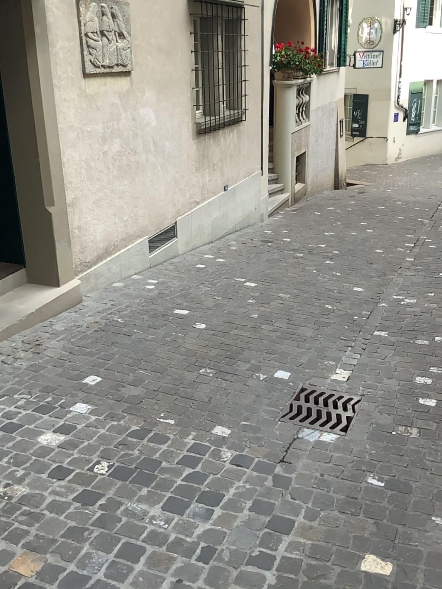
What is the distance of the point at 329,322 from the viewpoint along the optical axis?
4875 millimetres

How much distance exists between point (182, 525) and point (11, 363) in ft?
6.11

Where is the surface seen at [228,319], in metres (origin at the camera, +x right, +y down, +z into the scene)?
(0.06, 0.20, 4.85)

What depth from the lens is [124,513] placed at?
2.50 metres

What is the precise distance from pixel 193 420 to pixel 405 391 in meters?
1.31

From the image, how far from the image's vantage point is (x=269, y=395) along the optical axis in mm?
3632

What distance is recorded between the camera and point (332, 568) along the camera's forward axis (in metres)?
2.24

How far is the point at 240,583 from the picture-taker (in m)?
2.17

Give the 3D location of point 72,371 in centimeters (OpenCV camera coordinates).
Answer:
(-90, 46, 379)

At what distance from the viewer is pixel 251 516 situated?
252cm

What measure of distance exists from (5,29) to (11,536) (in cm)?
344

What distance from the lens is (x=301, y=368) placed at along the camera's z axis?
158 inches

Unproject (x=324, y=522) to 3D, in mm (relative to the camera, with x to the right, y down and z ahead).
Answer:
(411, 901, 2491)

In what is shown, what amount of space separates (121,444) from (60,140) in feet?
9.17

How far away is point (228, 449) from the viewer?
3013mm

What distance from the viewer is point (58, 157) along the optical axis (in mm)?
4756
